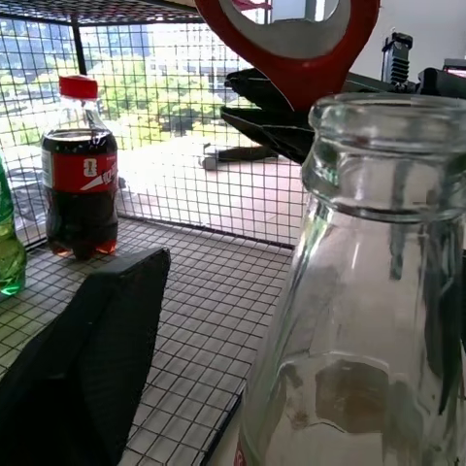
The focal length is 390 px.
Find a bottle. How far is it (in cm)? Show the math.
Position in the image: (80, 148)
Edges: (79, 76), (79, 258)
Size in pixels = 258 - 76 = 182 px
Real size ~ 15.7 cm
Depth = focal length * real size / size in pixels = 390 * 15.7 / 182 = 33.6 cm
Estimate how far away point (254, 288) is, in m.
0.317
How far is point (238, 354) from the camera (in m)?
0.248
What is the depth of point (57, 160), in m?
0.312
